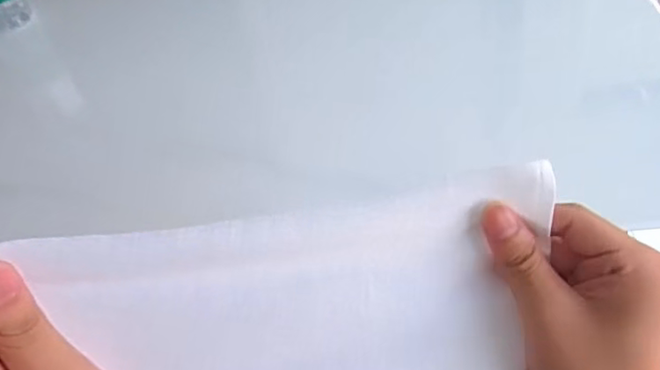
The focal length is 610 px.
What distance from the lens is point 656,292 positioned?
0.824ft

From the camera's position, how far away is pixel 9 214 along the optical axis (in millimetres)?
935

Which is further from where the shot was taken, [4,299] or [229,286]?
[229,286]

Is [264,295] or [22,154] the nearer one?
[264,295]

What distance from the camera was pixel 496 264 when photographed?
0.909ft

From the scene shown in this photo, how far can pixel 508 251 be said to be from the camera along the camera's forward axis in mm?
271

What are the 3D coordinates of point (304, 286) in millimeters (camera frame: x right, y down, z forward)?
(-10, 44, 270)

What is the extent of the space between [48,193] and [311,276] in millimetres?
785

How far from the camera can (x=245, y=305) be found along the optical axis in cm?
26.9

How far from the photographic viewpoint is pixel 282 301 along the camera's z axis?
270 millimetres

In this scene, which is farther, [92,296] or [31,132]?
[31,132]

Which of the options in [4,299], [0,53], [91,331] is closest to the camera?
[4,299]

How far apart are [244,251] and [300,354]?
0.056 metres

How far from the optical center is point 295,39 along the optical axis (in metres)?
1.396

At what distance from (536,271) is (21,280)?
20.9 cm

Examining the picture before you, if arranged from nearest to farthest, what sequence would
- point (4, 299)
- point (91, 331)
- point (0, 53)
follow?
1. point (4, 299)
2. point (91, 331)
3. point (0, 53)

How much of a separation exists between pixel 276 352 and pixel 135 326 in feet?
0.199

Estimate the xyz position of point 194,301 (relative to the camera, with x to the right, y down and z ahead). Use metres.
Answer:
(-0.056, 0.049, 0.265)

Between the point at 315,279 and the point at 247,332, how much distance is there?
0.038 meters

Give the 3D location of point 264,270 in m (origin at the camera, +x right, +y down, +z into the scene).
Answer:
(-0.027, 0.036, 0.265)

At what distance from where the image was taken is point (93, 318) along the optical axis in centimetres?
26.0

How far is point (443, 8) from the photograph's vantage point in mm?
1559

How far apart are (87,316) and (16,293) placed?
0.097ft
